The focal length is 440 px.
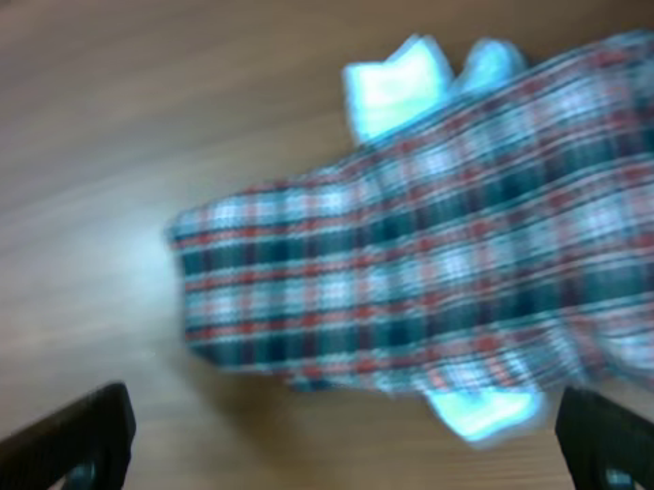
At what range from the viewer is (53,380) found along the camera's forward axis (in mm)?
437

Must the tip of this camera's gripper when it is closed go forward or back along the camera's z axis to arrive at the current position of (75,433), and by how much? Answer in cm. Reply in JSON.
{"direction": "back", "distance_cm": 1.8}

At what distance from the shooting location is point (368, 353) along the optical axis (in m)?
0.294

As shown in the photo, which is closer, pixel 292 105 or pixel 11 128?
pixel 292 105

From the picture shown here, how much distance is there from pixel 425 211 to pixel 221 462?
0.266m

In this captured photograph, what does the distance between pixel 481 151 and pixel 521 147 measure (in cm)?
2.5

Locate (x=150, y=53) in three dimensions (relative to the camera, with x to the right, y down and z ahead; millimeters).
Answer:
(-171, -186, 439)

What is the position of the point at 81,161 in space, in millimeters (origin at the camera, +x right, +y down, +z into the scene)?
(-243, -83, 453)

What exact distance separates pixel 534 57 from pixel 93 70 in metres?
0.418

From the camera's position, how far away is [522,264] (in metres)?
0.246

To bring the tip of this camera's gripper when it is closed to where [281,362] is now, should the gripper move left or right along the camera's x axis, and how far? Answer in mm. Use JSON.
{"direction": "left", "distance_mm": 37}

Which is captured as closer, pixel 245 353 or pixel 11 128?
pixel 245 353

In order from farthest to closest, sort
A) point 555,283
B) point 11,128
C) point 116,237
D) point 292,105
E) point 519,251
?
1. point 11,128
2. point 116,237
3. point 292,105
4. point 519,251
5. point 555,283

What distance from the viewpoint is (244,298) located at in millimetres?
334

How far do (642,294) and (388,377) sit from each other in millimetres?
153

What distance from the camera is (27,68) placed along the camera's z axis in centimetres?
49.0

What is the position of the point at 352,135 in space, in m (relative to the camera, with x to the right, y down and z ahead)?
(0.021, -0.090, 0.363)

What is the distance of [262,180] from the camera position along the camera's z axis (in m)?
0.385

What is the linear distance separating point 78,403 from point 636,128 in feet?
0.882

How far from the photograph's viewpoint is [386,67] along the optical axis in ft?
1.130

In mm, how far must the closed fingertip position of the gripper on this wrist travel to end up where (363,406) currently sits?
261

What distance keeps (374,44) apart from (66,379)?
41.6cm

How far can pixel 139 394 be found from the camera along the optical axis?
1.327 feet

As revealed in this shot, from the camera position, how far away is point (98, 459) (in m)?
0.084

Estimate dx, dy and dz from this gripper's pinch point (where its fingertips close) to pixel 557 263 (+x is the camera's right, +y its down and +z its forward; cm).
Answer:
(11.9, -2.5, 13.5)

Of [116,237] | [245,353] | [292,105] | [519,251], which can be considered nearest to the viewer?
[519,251]
